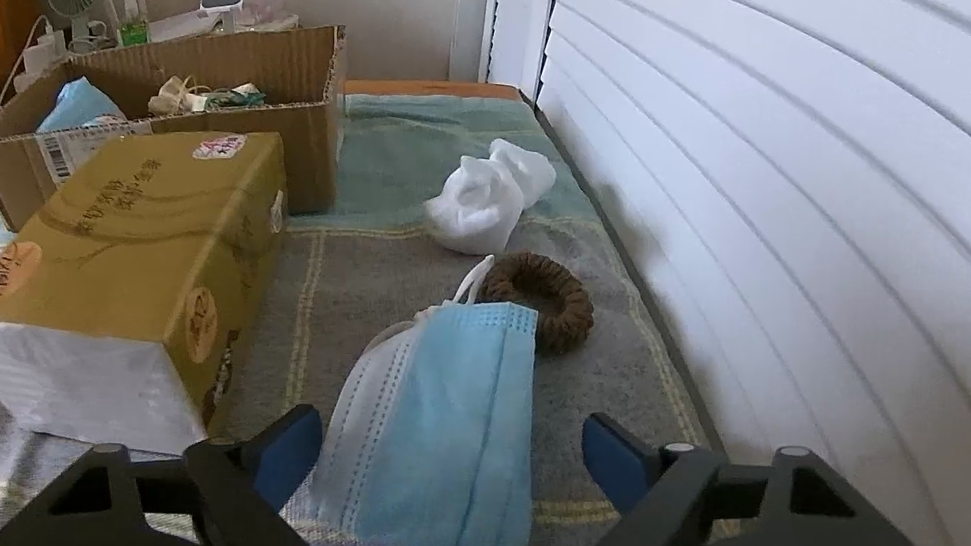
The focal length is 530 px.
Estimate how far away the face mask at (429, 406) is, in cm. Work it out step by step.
Real span ≈ 5.4 cm
Edge pixels: (337, 404), (531, 409)
Span in pixels = sqrt((531 - 337)^2 + (409 - 404)^2) = 194 px
Distance from the camera = focal length * real span / span in pixels = 530 * 5.4 / 194 = 14.8 cm
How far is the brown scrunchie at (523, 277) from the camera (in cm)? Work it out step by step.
Real span ≈ 4.6 cm
Edge pixels: (496, 262), (585, 338)
Span in pixels = sqrt((585 - 496)^2 + (338 - 262)^2) = 117 px
Distance from the camera = focal length * real span / span in pixels = 530 * 4.6 / 117 = 20.8 cm
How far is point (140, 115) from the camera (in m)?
0.33
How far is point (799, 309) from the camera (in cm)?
14.8
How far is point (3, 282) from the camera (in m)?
0.13
